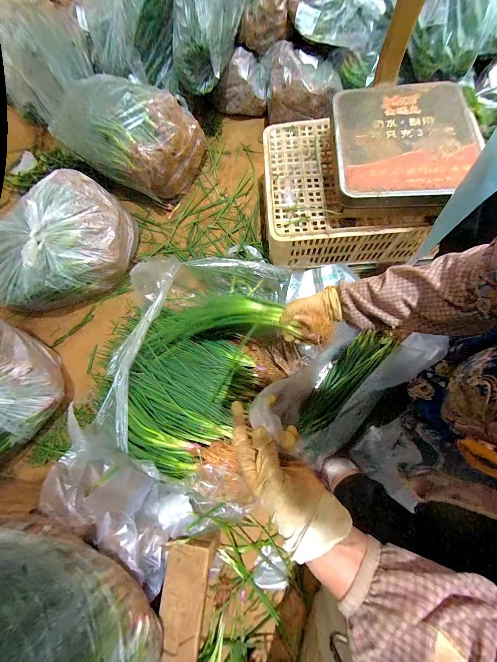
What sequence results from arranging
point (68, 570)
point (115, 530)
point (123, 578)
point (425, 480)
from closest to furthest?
1. point (425, 480)
2. point (68, 570)
3. point (123, 578)
4. point (115, 530)

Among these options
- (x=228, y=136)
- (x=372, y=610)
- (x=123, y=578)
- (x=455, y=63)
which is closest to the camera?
(x=372, y=610)

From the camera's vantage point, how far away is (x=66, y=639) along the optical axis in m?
0.327

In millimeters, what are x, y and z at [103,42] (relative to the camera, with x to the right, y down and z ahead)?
(-486, -965, 772)

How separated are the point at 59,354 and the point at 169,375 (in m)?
0.449

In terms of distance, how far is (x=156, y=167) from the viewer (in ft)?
2.315

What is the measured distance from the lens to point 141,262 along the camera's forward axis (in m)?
0.737

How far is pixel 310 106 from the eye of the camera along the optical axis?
77.1cm

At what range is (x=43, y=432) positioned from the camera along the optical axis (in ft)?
2.243

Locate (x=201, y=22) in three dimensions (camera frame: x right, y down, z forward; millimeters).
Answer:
(-134, -875, 653)

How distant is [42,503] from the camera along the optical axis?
1.770 ft

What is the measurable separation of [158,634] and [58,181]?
1110 mm

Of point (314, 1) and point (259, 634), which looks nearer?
point (259, 634)

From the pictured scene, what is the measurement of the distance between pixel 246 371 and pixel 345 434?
0.283 meters

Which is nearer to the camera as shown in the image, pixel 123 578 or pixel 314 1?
pixel 123 578

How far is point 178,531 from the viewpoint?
50.4 centimetres

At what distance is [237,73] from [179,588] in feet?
4.939

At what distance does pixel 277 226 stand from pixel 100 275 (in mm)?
537

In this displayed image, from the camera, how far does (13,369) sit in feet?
1.905

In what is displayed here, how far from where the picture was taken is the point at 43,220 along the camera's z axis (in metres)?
0.636

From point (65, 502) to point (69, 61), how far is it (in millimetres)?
1397

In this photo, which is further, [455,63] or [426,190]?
[455,63]

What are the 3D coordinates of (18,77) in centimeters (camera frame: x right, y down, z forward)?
(-84.9, -93.8, 85.2)
